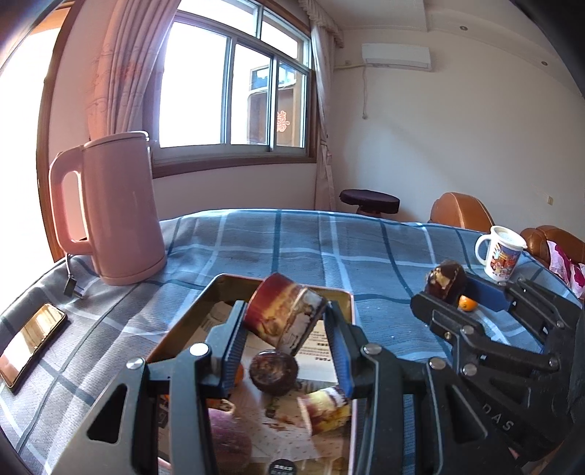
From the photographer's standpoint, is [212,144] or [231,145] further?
[231,145]

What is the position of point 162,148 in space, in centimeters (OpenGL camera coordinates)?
(-65.2, 53.4, -95.8)

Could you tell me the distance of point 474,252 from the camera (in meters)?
0.378

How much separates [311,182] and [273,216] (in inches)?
79.92

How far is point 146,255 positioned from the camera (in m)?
0.306

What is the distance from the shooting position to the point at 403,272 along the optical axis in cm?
34.3

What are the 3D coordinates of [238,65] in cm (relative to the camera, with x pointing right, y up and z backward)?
(-34.8, 134.0, -118.9)

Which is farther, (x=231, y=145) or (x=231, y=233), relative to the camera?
(x=231, y=145)

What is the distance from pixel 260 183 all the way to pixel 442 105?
2.136 m

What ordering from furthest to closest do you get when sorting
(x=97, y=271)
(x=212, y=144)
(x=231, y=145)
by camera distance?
(x=231, y=145) → (x=212, y=144) → (x=97, y=271)

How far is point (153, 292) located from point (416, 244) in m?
0.470

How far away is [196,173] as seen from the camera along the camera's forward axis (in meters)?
1.140

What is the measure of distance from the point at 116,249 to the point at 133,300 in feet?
0.289

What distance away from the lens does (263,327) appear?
9.5 centimetres

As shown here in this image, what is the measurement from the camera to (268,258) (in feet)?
1.184

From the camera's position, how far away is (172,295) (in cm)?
26.8

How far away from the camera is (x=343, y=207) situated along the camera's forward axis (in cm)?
246.3
